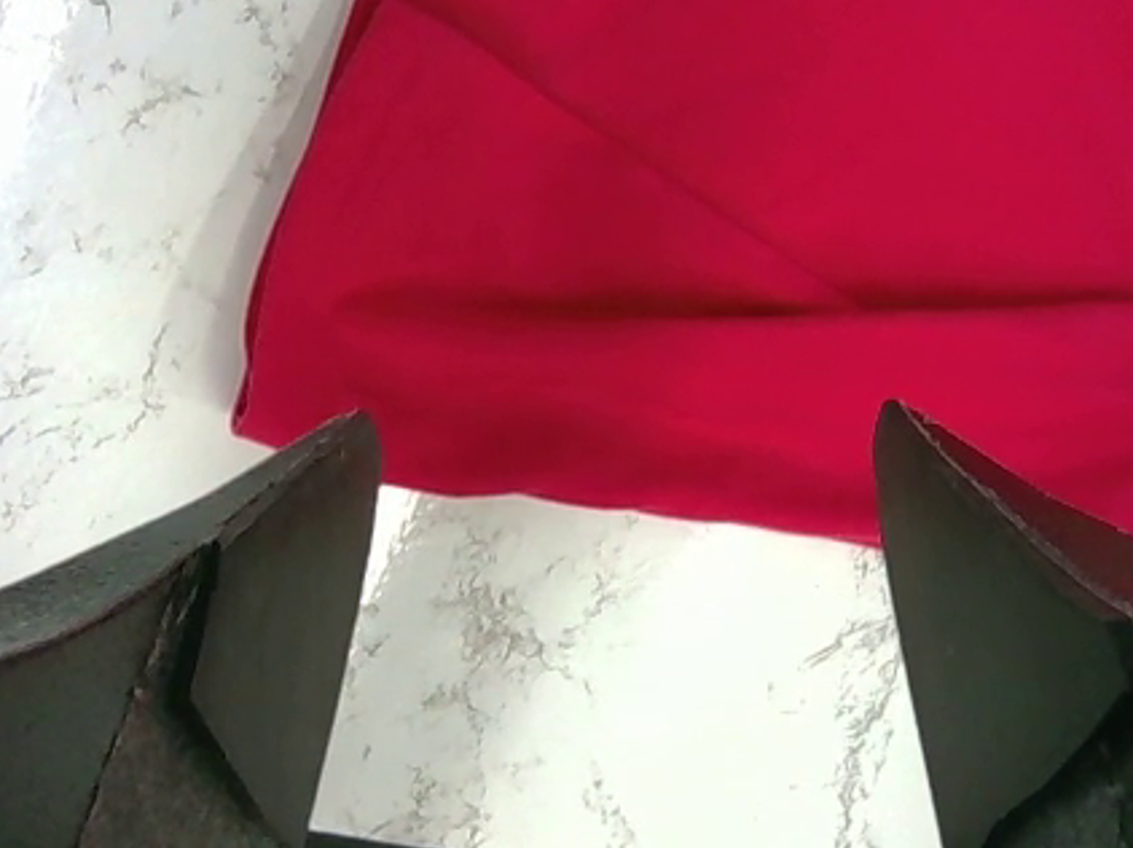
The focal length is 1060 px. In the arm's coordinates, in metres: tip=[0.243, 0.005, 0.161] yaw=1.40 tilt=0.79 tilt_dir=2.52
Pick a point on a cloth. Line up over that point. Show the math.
Cloth: at (860, 28)
Going straight down, the gripper lands at: (407, 280)
Gap right in the picture ≈ 0.144 m
Gap up in the picture ≈ 0.069 m
Picture right, in the arm's axes = (cos(yaw), sin(yaw)) = (cos(1.40), sin(1.40)) = (0.170, 0.985)
Picture up, in the arm's axes = (-sin(yaw), cos(yaw)) = (-0.985, 0.170)
Move = gap right × picture right + gap up × picture up = 0.144 × (0.170, 0.985) + 0.069 × (-0.985, 0.170) = (-0.043, 0.154) m
Goal = tip + move = (0.243, 0.005) + (-0.043, 0.154) = (0.200, 0.159) m
Length of the move = √((-0.043)² + 0.154²) = 0.160 m
Already lined up (within 0.02 m)? 0.160 ≥ 0.02, so no
